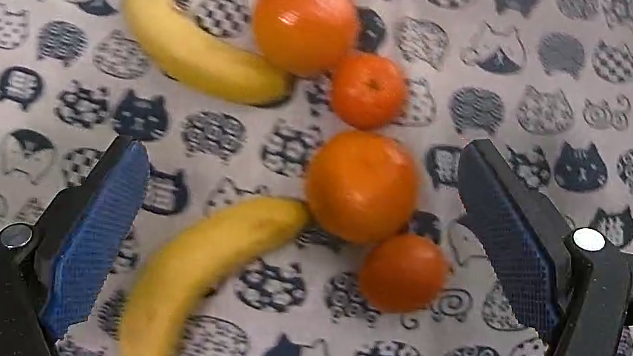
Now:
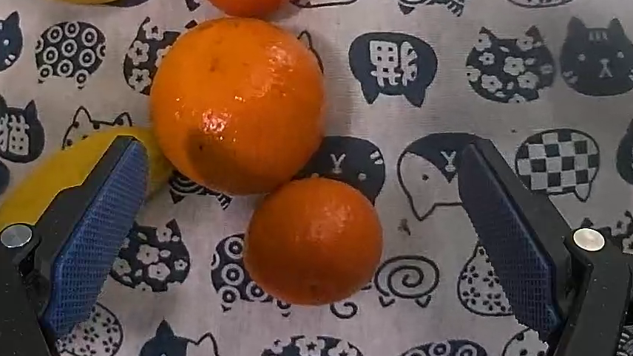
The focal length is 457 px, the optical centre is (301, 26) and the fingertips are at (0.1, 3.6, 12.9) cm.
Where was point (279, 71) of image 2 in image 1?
[399, 168]
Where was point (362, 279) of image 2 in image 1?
[425, 302]
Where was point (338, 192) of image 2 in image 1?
[422, 243]
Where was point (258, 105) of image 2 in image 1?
[386, 189]
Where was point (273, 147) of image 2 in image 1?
[392, 214]
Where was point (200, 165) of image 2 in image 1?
[340, 225]
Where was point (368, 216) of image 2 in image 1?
[438, 258]
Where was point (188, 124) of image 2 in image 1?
[343, 198]
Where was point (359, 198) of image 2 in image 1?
[434, 247]
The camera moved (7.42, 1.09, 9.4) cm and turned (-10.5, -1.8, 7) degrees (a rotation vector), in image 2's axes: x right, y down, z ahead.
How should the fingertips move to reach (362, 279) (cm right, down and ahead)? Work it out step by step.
Same point in image 1: (425, 302)
Lens distortion: too large to triangulate
Depth: about 13.3 cm
Right of the camera: about 2.0 cm
Down from the camera: about 8.3 cm
Offset = (right, down, depth) - fingertips = (2.0, 8.3, 13.3) - (0.1, 3.6, 12.9) = (1.9, 4.7, 0.4) cm
Would closing now pinch that exact spot? no
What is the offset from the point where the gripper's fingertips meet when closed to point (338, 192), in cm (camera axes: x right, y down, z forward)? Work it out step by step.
Same point in image 1: (422, 243)
Lens distortion: too large to triangulate
Depth: about 14.5 cm
Right of the camera: about 1.2 cm
Down from the camera: about 5.5 cm
Offset = (right, down, depth) - fingertips = (1.2, 5.5, 14.5) - (0.1, 3.6, 12.9) = (1.1, 1.9, 1.6) cm
Would closing now pinch that exact spot? no
